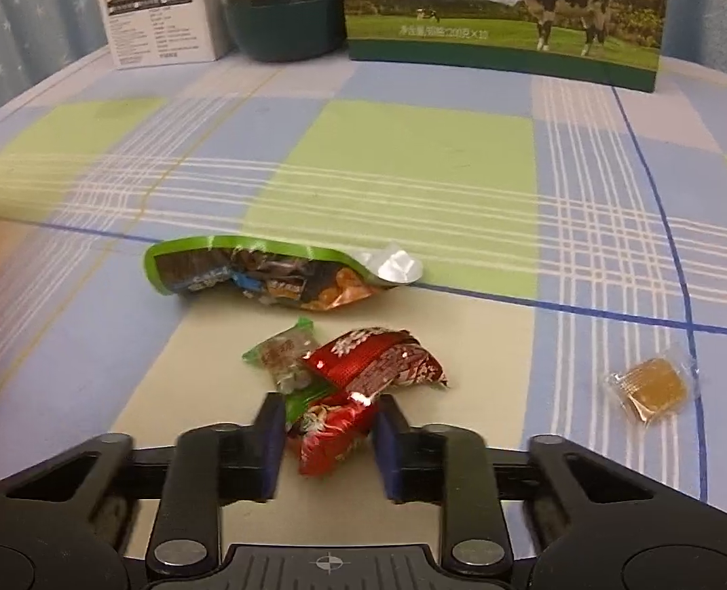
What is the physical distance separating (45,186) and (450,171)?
282 millimetres

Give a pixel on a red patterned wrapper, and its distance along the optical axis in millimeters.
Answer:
(374,361), 156 millimeters

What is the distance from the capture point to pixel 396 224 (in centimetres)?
24.9

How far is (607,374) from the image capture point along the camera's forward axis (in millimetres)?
181

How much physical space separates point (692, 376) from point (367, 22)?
36.9 cm

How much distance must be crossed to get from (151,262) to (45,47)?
0.88m

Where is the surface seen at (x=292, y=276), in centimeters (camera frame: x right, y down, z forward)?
(-2.8, -0.7, 20.1)

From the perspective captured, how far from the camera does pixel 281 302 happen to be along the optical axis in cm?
20.8

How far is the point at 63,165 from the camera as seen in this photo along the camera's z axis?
33.2 cm

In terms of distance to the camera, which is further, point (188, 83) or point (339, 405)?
point (188, 83)

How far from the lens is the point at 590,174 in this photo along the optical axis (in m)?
0.27

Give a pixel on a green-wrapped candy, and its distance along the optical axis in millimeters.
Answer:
[279,351], 181 millimeters

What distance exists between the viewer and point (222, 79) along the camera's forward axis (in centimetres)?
41.8

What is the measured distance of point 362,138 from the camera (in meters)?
0.31

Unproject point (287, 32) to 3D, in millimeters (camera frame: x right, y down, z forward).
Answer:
(-65, -235, 408)

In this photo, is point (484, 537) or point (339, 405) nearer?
point (484, 537)

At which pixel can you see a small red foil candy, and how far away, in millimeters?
(330,429), 138 millimeters

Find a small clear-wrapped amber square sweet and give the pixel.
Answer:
(652, 388)

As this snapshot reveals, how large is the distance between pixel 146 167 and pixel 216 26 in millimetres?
225

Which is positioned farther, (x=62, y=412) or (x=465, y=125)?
(x=465, y=125)

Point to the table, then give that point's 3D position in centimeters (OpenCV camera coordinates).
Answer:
[398, 168], at (2.0, -7.2, 28.5)

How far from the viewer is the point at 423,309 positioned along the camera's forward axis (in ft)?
0.69
